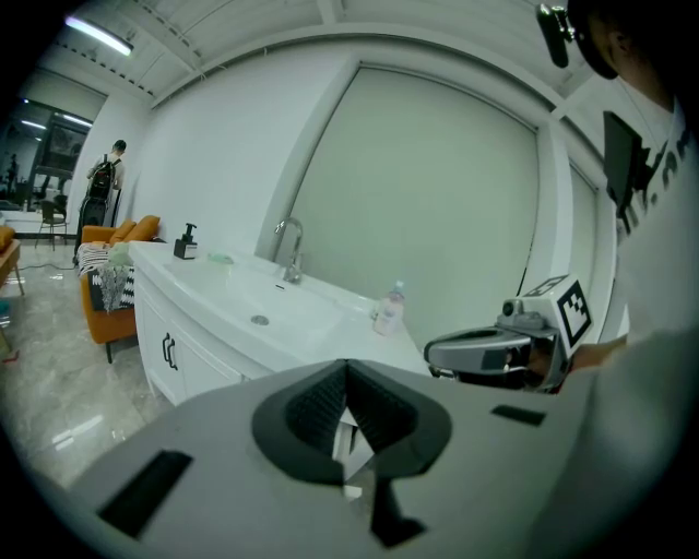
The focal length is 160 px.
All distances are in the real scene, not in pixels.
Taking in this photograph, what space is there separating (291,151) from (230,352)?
3.079ft

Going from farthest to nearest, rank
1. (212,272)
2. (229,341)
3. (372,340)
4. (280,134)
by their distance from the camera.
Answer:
1. (280,134)
2. (212,272)
3. (372,340)
4. (229,341)

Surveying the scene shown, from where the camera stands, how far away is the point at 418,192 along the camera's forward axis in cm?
81.8

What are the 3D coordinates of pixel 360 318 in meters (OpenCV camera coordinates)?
(0.046, 0.143, 0.592)

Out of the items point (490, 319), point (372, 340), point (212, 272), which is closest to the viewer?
point (372, 340)

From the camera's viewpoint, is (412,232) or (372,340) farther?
(412,232)

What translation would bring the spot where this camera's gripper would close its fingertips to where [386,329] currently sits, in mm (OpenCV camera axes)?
(107, 99, 375)

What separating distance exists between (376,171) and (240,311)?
0.970 metres

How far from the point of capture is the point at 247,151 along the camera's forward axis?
2.466 ft

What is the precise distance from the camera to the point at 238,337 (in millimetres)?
245

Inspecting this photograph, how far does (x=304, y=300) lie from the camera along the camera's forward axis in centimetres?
61.3

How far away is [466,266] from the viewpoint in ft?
2.689

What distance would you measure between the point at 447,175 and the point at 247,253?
1.204 m

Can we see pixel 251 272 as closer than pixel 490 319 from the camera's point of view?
Yes

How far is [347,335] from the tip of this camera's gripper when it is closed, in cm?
34.5

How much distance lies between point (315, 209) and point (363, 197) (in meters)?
0.282

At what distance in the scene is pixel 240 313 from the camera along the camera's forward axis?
21.26 inches

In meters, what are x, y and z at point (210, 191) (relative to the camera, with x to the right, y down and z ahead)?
(-0.895, -0.570, 0.807)

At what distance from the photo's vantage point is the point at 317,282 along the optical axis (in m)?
0.722

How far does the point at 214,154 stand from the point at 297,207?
784 millimetres

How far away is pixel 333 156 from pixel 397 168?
0.384 m

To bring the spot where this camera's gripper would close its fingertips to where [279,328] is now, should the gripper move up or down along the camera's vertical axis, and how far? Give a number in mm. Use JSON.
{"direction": "down", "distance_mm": 125}

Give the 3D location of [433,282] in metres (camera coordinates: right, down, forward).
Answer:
(0.467, 0.016, 0.852)

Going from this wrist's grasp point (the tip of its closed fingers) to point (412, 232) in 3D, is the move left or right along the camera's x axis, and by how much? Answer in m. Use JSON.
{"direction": "right", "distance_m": 0.339}

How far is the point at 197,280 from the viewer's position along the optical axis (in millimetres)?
505

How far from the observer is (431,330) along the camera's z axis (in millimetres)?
873
